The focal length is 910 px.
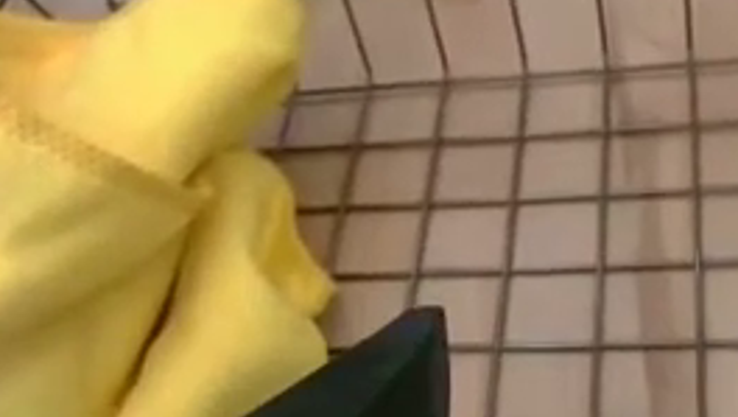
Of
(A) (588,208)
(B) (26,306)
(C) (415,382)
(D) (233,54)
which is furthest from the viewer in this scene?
(A) (588,208)

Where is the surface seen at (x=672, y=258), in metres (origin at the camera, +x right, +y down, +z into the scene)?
(0.089, 0.015, 0.255)

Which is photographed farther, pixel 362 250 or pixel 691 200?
pixel 362 250

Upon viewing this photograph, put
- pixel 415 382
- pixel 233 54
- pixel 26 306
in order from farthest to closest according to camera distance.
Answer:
1. pixel 233 54
2. pixel 26 306
3. pixel 415 382

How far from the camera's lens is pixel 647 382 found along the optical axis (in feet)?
0.778

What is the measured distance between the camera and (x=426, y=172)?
30.4cm

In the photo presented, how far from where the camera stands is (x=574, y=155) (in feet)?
0.946

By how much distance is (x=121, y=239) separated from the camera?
22.4 centimetres

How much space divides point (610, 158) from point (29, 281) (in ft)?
0.547

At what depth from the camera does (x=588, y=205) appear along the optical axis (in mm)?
275

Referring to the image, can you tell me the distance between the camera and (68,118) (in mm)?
236

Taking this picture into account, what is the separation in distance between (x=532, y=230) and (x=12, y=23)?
15.2 centimetres

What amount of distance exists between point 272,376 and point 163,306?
0.032 meters

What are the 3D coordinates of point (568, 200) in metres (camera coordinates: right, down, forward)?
(0.063, -0.003, 0.279)

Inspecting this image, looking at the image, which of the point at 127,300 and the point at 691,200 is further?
the point at 691,200

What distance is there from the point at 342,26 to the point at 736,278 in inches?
7.28

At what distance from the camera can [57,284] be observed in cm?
22.0

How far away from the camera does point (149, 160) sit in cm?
23.4

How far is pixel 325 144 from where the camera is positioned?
0.324m

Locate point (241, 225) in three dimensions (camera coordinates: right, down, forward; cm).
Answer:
(-3.1, 0.4, 24.7)

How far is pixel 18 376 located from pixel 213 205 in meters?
0.060

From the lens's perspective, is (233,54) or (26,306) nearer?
(26,306)
